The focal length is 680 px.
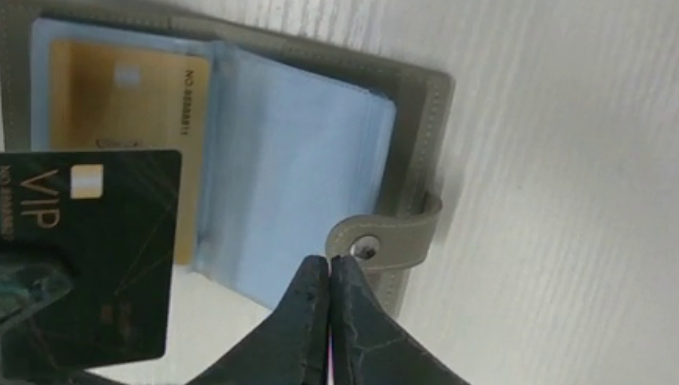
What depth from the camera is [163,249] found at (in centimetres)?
22.3

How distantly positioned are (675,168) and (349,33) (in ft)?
0.376

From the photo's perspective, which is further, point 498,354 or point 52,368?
point 498,354

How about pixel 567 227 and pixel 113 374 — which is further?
pixel 113 374

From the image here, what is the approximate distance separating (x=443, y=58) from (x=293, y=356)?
0.510ft

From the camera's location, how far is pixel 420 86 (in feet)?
0.746

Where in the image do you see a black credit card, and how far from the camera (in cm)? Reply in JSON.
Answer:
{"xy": [91, 254], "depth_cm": 21.4}

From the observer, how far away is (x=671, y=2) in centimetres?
19.9

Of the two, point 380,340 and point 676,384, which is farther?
point 676,384

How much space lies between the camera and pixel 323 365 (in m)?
0.089

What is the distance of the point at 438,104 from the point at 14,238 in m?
0.141

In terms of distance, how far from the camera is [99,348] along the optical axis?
0.748 feet

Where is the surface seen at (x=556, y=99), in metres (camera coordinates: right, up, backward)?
(0.070, 0.030, -0.219)

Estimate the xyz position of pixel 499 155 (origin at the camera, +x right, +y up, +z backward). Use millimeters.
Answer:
(55, 13, -230)

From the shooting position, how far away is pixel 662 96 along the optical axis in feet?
0.687

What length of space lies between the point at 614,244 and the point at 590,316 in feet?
0.098

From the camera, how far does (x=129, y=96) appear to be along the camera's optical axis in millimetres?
239

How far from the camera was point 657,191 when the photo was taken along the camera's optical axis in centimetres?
22.0
